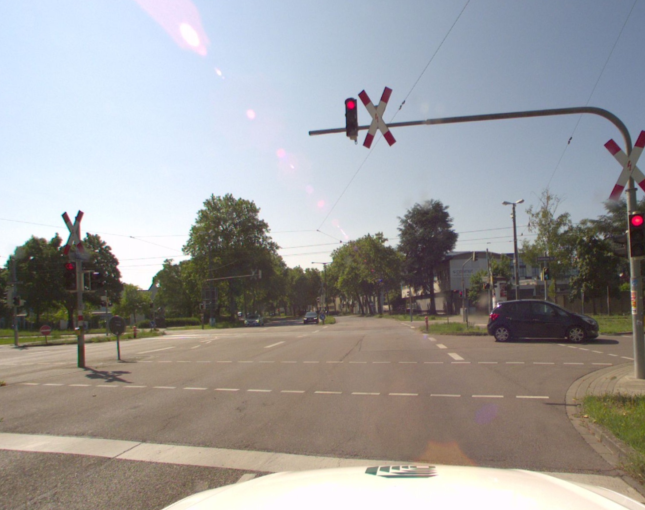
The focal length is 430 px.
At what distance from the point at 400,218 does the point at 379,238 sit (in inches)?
345

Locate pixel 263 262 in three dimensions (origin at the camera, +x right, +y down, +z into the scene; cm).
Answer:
(-762, 111, 6119)

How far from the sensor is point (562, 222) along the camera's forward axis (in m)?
43.1

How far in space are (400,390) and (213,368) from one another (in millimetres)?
6129

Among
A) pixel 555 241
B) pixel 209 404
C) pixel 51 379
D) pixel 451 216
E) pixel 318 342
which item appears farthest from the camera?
pixel 451 216

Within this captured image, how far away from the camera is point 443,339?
683 inches

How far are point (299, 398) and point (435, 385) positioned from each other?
8.13 ft

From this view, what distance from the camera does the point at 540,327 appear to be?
14560 millimetres

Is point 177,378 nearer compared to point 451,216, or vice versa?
point 177,378

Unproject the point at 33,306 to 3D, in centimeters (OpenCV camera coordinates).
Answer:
(-4001, 758, 6822)

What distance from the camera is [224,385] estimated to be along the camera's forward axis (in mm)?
8863

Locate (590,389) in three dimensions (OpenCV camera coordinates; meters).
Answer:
(4.49, 2.20, 6.41)

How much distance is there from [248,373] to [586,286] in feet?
127

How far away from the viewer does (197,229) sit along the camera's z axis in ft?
206

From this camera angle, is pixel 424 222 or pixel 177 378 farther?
pixel 424 222

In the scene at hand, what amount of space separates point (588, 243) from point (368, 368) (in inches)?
1491

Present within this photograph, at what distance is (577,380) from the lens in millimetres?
7425

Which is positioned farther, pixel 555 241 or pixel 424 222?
pixel 424 222

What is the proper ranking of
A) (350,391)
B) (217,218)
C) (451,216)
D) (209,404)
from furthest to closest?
(451,216), (217,218), (350,391), (209,404)

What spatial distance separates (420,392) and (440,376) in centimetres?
170

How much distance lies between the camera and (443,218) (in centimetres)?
6457

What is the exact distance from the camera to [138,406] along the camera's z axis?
23.5 feet

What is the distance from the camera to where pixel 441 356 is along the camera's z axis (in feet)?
38.9
